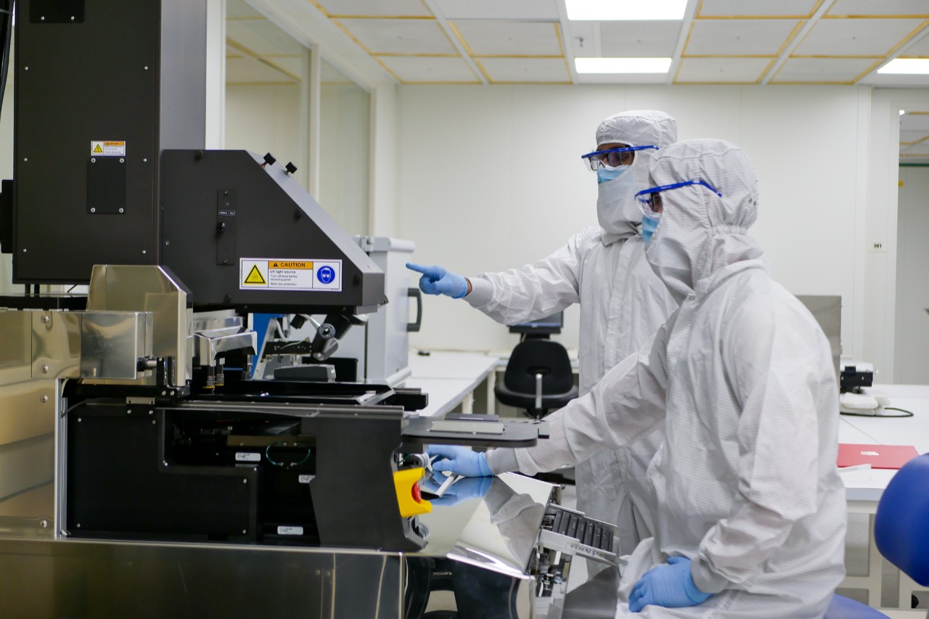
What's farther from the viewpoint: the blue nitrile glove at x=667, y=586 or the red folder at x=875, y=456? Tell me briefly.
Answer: The red folder is further.
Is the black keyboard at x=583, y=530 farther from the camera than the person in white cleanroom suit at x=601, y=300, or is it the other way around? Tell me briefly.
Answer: I think the person in white cleanroom suit.
